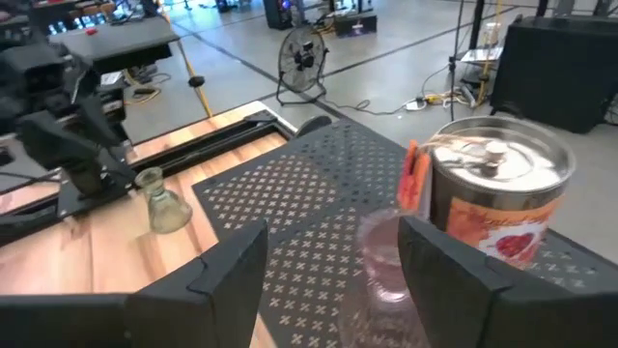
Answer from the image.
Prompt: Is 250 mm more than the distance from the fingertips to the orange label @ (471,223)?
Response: yes

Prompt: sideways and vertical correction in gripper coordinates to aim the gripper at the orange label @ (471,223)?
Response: right: 85 mm and down: 34 mm

